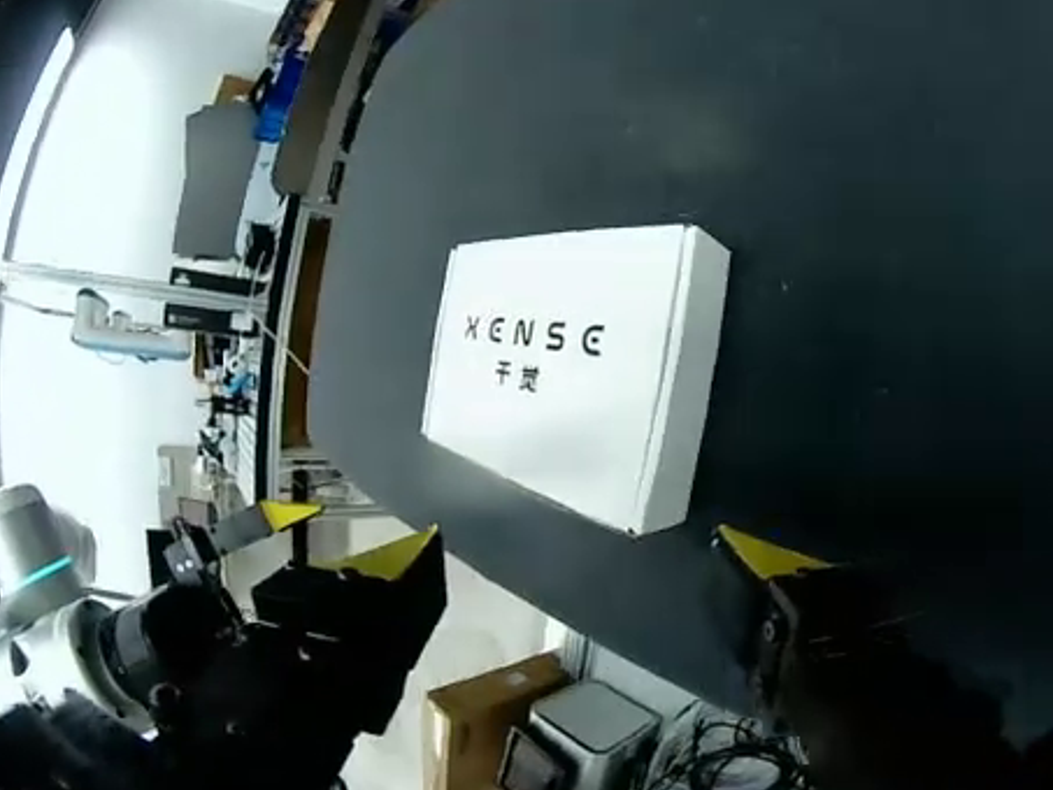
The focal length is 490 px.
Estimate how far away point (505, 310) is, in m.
0.28
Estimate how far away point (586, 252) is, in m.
0.24
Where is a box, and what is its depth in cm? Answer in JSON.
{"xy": [577, 400], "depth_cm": 23.5}
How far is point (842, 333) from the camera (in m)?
0.19
